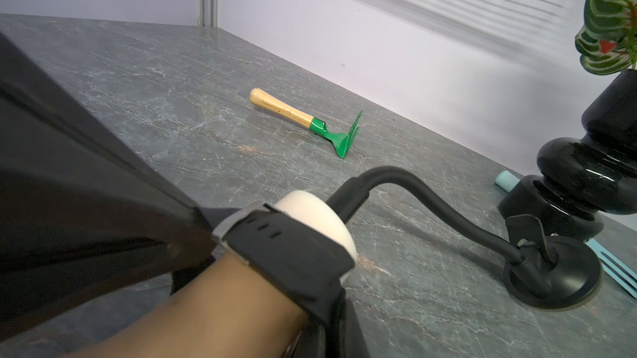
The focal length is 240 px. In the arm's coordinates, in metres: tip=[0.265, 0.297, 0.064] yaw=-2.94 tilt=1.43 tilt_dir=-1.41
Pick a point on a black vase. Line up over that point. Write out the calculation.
Black vase: pixel (592, 169)
Going straight down, the gripper lands at: (329, 317)
Gap right in the picture ≈ 0.280 m
Gap up in the picture ≈ 0.167 m
Picture right, in the arm's axes = (cos(yaw), sin(yaw)) = (cos(-2.94), sin(-2.94)) = (-0.980, -0.200)
Picture up, in the arm's axes = (-sin(yaw), cos(yaw)) = (0.200, -0.980)
Move = gap right × picture right + gap up × picture up = 0.280 × (-0.980, -0.200) + 0.167 × (0.200, -0.980) = (-0.241, -0.220) m
Target = tip + move = (0.265, 0.297) + (-0.241, -0.220) = (0.024, 0.077) m
Distance to move = √((-0.241)² + (-0.220)²) = 0.326 m
Lined up already (within 0.02 m)? 0.326 ≥ 0.02, so no
